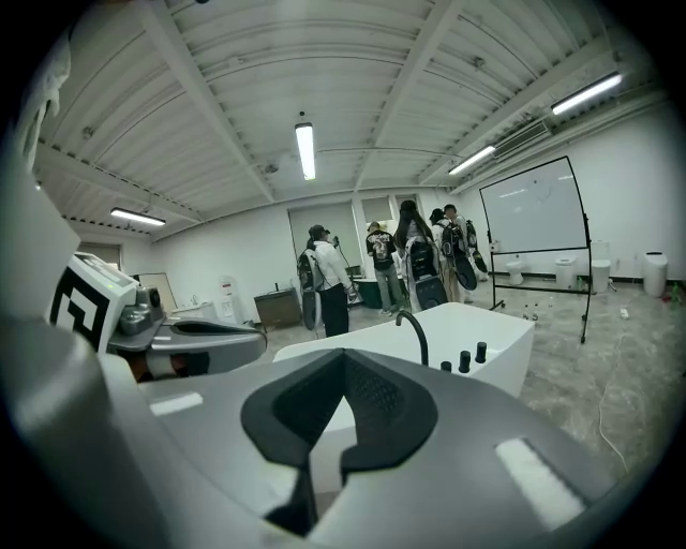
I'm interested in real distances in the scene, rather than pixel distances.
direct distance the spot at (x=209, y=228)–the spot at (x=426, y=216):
517 cm
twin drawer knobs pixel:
no twin drawer knobs visible
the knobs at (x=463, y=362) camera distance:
48 cm
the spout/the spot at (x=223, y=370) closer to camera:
the spot at (x=223, y=370)
